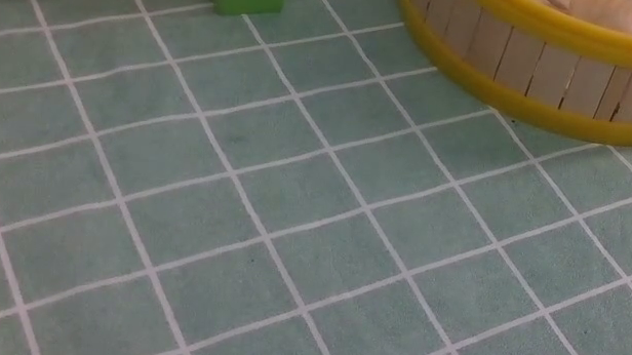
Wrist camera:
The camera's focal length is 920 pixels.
Prompt: Report the point-to-point distance between the spot at pixel (540, 34) and the spot at pixel (15, 282). Measure in inches.
Response: 10.3

Prompt: Can you tell how far the spot at pixel (292, 262) is from the camera in inches?
Response: 16.2

Prompt: the depth at the spot at pixel (561, 312) in inches?
Response: 16.2

Prompt: Would the spot at pixel (510, 296) be more than 6.7 inches from the camera in this shot?
Response: Yep

Prompt: Tell me the distance from the camera to the spot at pixel (156, 222). Measure in inches.
Response: 16.4

Prompt: Between the spot at pixel (561, 312) and the spot at pixel (292, 262), how far is it in inches?
Response: 4.8

Prompt: Please tell me the depth of the spot at pixel (99, 239) as seen from the camera. Measure in inches.
Response: 16.0

Prompt: Distance of the spot at pixel (99, 239) relative to the spot at pixel (156, 222) in inches?
Response: 1.0

